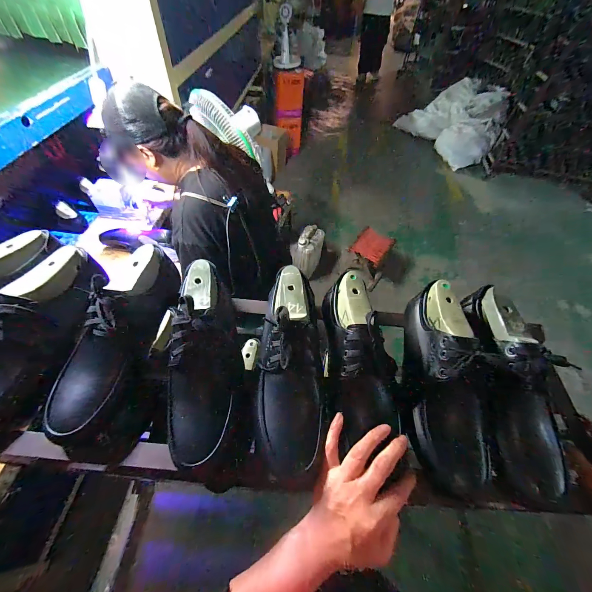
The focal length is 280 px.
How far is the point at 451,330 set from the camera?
1.164 feet

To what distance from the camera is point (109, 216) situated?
1.081 meters

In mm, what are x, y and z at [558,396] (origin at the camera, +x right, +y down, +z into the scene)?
(322, 123, 340)

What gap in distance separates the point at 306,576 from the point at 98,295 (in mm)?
385

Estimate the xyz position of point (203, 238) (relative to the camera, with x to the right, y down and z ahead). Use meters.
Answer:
(-0.237, -0.149, 0.715)

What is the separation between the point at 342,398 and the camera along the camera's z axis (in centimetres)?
37.3

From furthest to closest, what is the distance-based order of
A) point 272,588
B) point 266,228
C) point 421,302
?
1. point 266,228
2. point 421,302
3. point 272,588

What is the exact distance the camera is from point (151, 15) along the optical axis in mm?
903

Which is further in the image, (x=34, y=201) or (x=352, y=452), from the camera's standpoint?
(x=34, y=201)

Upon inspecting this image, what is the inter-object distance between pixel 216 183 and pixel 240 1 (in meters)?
1.556

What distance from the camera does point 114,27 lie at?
2.999 ft

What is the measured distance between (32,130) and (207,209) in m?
0.564

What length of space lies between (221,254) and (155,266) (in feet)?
1.069

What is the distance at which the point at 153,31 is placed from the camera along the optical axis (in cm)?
93.2

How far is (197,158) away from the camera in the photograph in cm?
70.0

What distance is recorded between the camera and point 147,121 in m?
0.635

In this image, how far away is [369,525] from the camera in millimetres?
269

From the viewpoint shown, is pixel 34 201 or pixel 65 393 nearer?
pixel 65 393

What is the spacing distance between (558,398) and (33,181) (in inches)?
70.54

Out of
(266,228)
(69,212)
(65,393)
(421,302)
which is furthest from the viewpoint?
(69,212)

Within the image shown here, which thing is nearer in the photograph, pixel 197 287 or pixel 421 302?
pixel 197 287

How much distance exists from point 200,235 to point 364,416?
57.5 cm

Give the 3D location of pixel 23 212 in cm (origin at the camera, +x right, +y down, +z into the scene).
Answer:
(-116.1, -35.4, 118.1)
